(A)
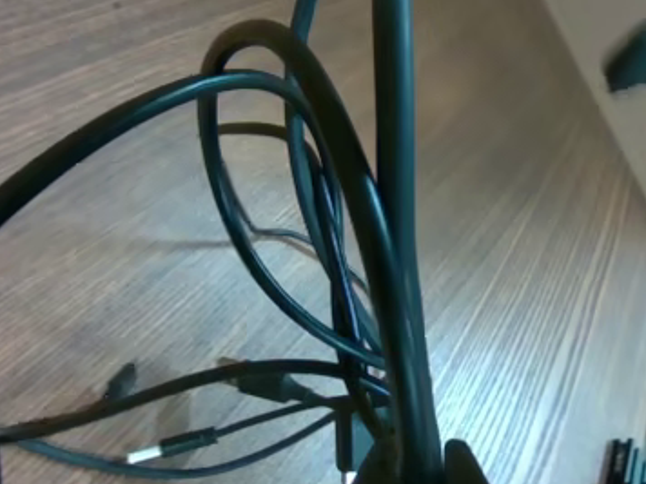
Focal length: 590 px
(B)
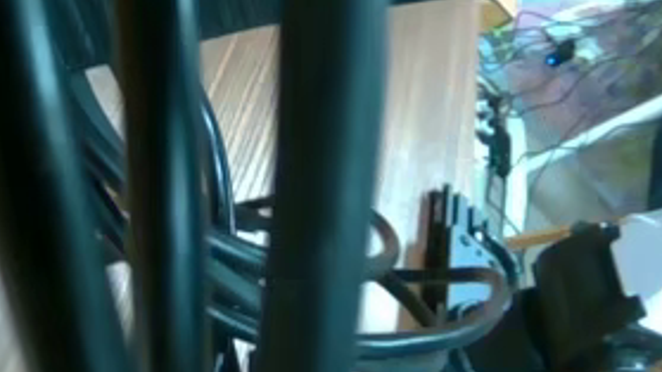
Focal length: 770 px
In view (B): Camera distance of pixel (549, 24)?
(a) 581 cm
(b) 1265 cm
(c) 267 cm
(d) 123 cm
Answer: (c)
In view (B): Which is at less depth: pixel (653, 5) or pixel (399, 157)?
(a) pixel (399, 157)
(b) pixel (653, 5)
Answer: (a)
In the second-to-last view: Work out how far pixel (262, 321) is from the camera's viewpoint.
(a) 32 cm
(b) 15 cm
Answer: (a)
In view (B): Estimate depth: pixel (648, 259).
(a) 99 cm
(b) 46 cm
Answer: (b)
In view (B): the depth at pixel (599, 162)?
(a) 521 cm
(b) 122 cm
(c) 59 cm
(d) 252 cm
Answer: (d)
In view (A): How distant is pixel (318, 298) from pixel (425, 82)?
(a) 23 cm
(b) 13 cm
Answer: (a)
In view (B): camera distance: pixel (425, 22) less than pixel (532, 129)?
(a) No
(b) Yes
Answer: (b)
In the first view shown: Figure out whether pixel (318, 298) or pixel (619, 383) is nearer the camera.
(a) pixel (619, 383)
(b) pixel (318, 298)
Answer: (b)
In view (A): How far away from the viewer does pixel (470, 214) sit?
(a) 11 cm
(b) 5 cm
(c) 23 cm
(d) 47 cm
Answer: (d)
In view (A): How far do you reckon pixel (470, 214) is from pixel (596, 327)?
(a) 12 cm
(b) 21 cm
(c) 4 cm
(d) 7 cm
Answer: (b)
